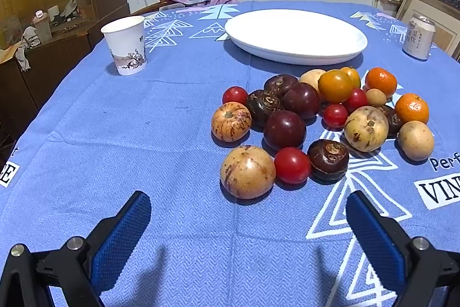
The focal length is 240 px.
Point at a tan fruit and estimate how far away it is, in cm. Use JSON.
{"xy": [366, 129], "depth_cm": 20.1}
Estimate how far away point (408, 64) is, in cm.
38.2
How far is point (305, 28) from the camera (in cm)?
46.5
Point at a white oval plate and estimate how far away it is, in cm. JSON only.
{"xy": [284, 36], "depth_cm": 43.6}
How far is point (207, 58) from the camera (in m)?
0.374
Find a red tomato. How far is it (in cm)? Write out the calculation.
Location: (293, 166)
Edges: (292, 147), (292, 184)
Span in pixels = 184 - 147 = 37 px
True span ≈ 3.0 cm
Distance = focal length * true span / span in pixels = 240 * 3.0 / 37 = 19.5 cm
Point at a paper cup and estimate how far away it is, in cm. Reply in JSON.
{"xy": [123, 34], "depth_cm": 29.9}
